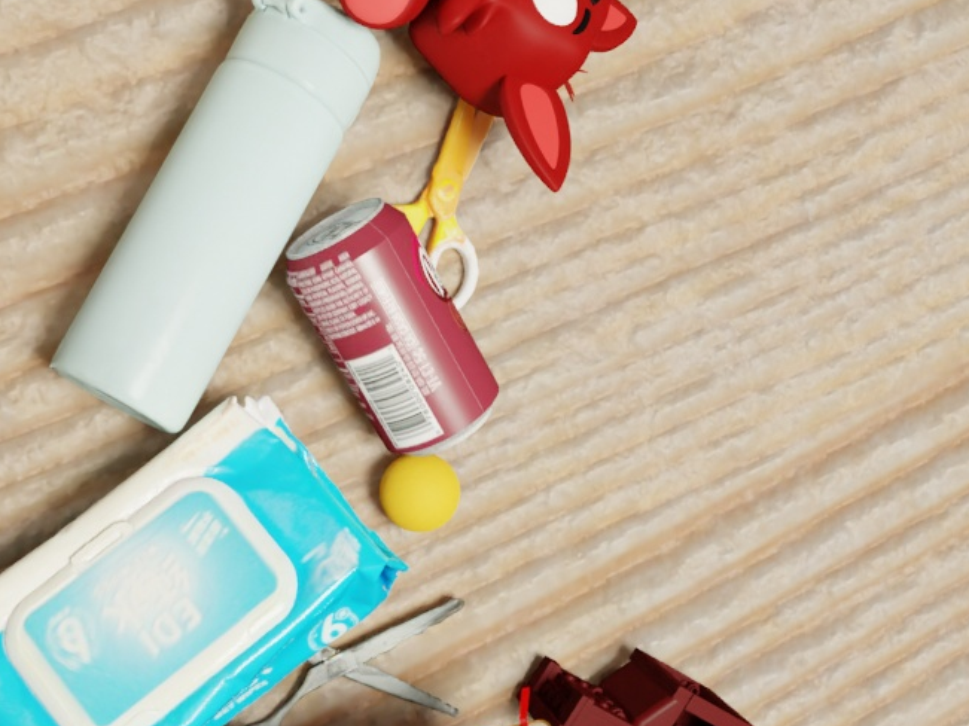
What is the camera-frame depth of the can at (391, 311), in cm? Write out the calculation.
Opposite edges: (324, 217), (461, 438)
Physical span across the view: about 12.4 cm
Apparent span = sqrt((461 - 324)^2 + (438 - 217)^2) = 260 px
Focal length: about 1370 px
Depth = focal length * physical span / apparent span = 1370 * 12.4 / 260 = 65.3 cm
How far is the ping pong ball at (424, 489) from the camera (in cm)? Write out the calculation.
Opposite edges: (377, 493), (460, 493)
Physical span across the view: about 4.1 cm
Apparent span = 460 - 377 = 83 px
Depth = focal length * physical span / apparent span = 1370 * 4.1 / 83 = 67.7 cm
